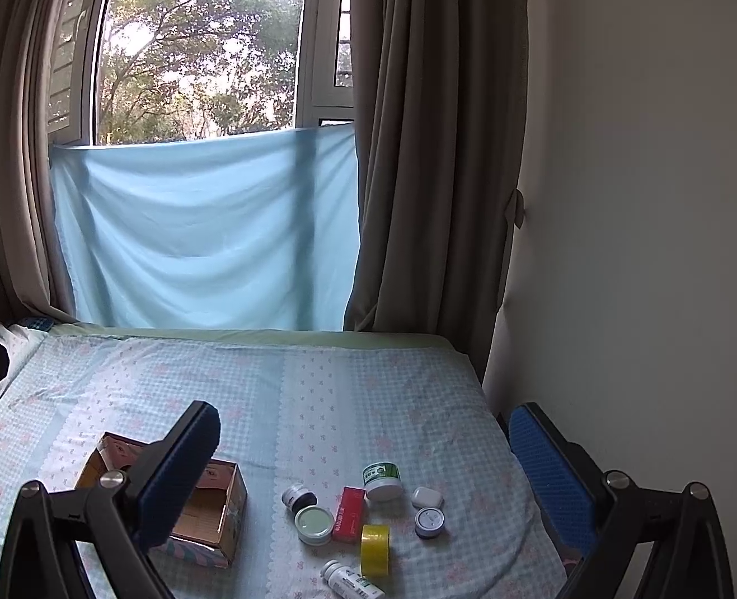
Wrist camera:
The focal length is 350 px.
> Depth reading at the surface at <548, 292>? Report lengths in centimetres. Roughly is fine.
82
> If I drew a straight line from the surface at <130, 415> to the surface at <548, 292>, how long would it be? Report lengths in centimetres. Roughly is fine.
113
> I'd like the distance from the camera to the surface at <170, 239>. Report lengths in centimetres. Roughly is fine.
110
